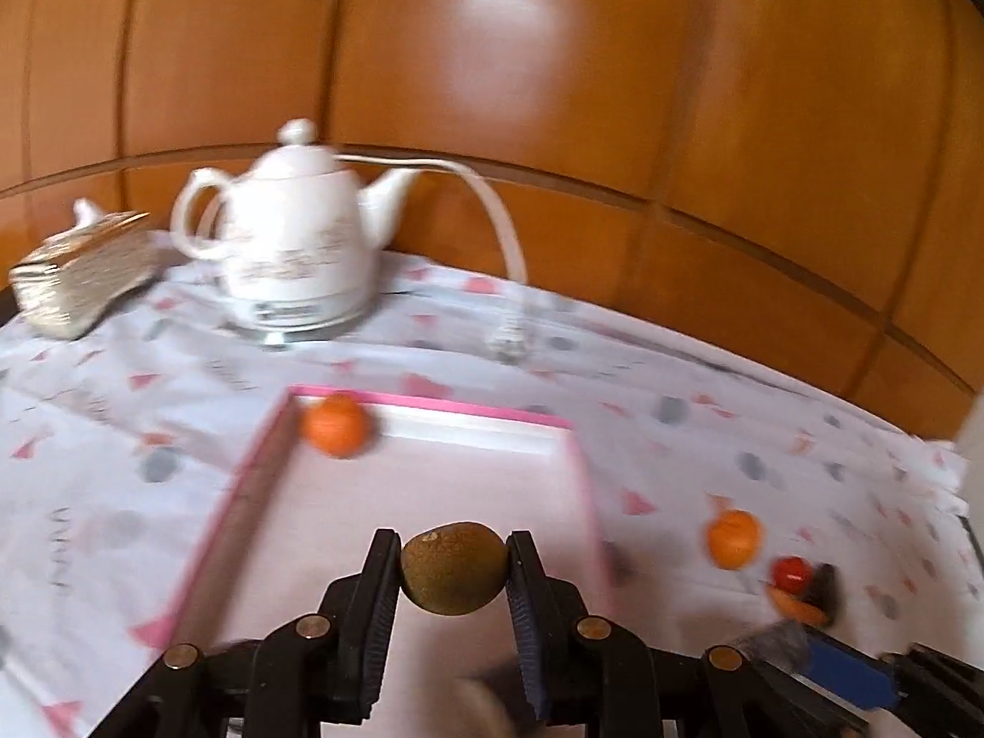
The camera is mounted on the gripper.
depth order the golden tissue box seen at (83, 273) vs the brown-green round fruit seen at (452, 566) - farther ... The golden tissue box.
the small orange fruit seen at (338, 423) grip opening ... 4.3 centimeters.
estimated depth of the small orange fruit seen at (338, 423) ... 25.2 centimeters.
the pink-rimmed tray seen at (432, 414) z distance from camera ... 28.6 centimeters.
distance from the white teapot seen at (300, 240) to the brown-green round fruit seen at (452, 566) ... 30.9 centimeters.
